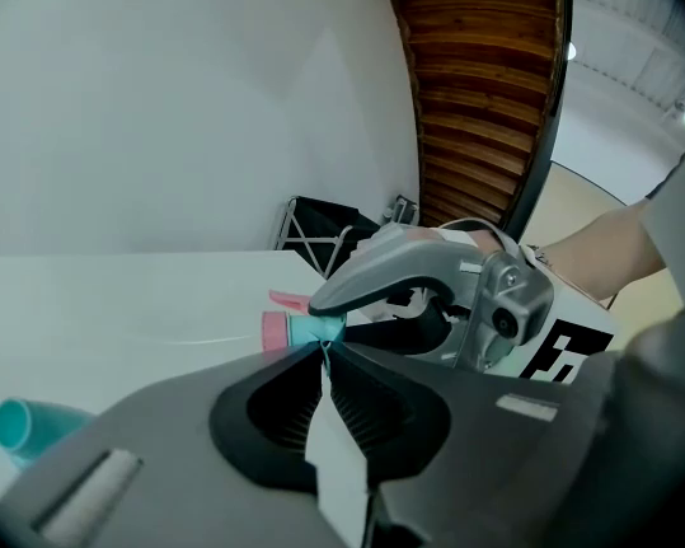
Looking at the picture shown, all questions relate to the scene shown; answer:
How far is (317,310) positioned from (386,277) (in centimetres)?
4.8

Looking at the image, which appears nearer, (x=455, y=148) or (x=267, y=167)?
(x=267, y=167)

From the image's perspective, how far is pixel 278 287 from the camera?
0.406 meters

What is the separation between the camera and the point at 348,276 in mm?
115

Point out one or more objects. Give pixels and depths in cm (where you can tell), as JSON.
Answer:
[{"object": "pink collar", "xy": [276, 329], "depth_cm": 11.7}, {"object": "thin clear dip tube", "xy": [201, 340]}]

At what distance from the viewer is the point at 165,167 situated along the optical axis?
0.587 metres

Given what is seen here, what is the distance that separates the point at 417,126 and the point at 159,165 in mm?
2298

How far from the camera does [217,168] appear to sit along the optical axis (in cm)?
76.9

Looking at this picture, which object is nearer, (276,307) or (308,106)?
(276,307)

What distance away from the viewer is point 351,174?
1461 millimetres

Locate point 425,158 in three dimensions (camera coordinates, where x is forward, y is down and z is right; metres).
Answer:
(2.035, -1.405, 1.058)

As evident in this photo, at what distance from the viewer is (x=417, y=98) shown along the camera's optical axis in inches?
53.63

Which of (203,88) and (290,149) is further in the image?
(290,149)

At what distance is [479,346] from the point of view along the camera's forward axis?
11.2 cm

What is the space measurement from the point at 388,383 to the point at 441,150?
254.7cm

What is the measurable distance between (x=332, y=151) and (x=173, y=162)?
1.005 m

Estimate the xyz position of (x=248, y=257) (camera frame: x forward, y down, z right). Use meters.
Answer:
(0.462, -0.039, -0.245)

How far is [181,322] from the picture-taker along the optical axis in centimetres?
23.2
